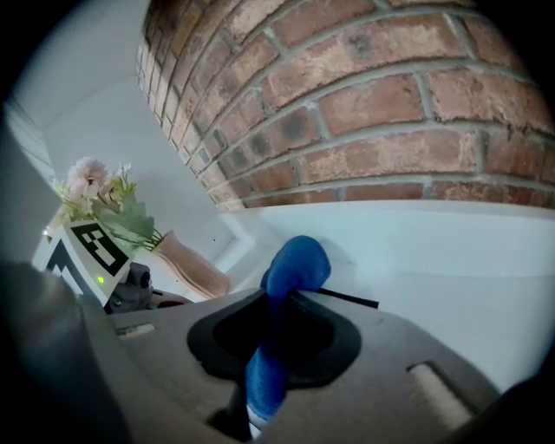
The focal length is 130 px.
Operator: Between the point at (293, 264) and pixel (384, 263), how far is it, in cm? Answer in JSON.
Robot: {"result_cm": 10.2}
Operator: Give the depth of pixel (356, 230) relative to the camera. Give it in cm. Answer in JSON.
Robot: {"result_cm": 11.7}
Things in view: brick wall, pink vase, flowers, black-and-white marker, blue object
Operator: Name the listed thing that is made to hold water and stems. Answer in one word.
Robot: Vase
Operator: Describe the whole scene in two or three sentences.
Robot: A wide-angle view shows a blue object at the gripper in the foreground, with a pale surface beyond it. A reddish brick wall rises behind, and a pinkish vase with flowers and greenery stands on the left. A black-and-white marker sits near the flowers.
Operator: If I'm looking through this camera, how far away is the point at (293, 264), in cm? Answer in JSON.
Robot: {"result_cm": 10.8}
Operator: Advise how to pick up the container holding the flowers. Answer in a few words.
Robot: Grip its body gently, keeping it upright.
Operator: Let me know the depth of pixel (389, 250). Give it in cm. Answer in JSON.
Robot: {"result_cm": 10.5}
